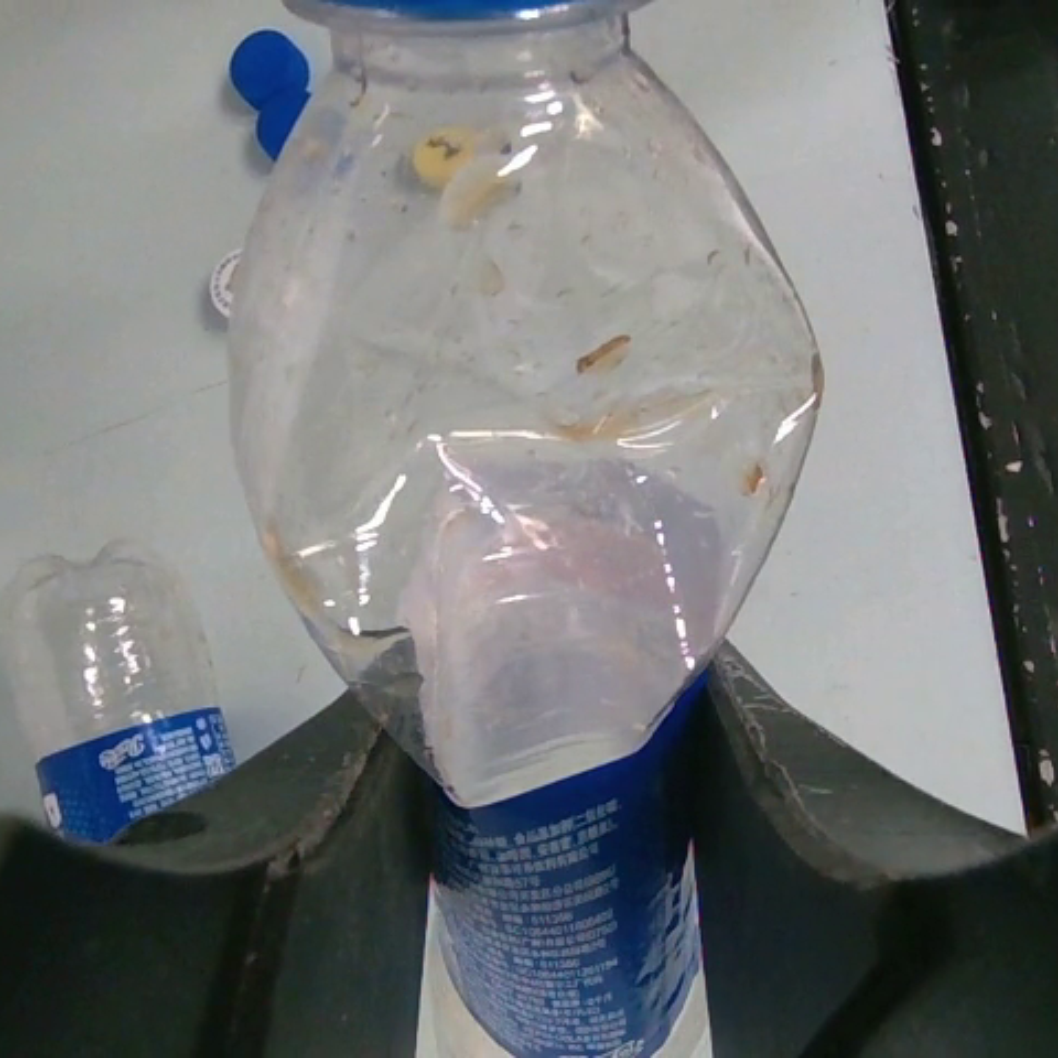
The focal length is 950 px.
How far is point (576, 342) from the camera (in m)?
0.093
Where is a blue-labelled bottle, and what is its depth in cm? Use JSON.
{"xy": [102, 633], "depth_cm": 32.1}
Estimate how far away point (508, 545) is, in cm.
9.5
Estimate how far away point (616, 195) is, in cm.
9.0
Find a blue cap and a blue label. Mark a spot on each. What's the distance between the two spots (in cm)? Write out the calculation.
Blue cap: pixel (272, 71), depth ≈ 37.3 cm
Blue label: pixel (128, 772), depth ≈ 30.6 cm
Gap in the image plane ≈ 26.1 cm
Depth gap = 37.3 - 30.6 = 6.7 cm
Total distance = √(gap in the image plane² + depth gap²) = √(26.1² + 6.7²) = 26.9 cm
